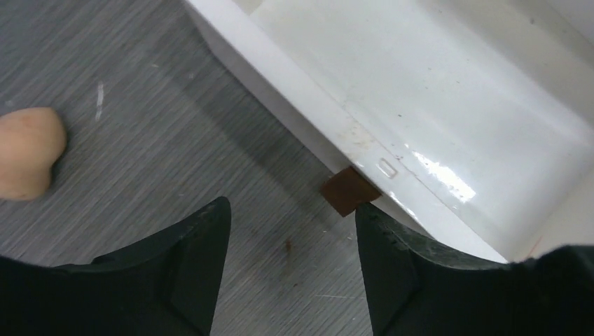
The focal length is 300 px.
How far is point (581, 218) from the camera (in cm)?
20.2
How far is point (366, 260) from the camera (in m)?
0.12
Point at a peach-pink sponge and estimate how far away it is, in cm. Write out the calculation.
Location: (24, 152)
Opposite edges: (33, 108), (33, 199)
Size in the image = 199 - 108 = 91 px
Real size: about 5.2 cm
Distance = focal length * real size / size in the image = 300 * 5.2 / 91 = 17.1 cm
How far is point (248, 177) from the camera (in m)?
0.20
